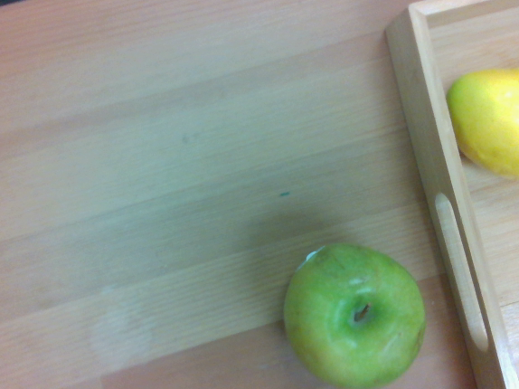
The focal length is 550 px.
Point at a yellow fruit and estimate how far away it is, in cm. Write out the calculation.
Position in the image: (486, 119)
Edge pixels: (482, 71), (482, 166)
Size in pixels = 166 - 71 = 95 px
Actual size ≈ 4.8 cm
Depth = focal length · actual size / size in pixels = 550 · 4.8 / 95 = 27.8 cm
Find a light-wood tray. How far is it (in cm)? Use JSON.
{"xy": [447, 226], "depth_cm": 28.6}
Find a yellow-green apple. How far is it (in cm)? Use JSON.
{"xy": [354, 316], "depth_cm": 24.6}
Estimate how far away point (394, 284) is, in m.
0.24
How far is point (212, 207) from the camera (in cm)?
29.4
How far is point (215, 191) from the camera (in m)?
0.29
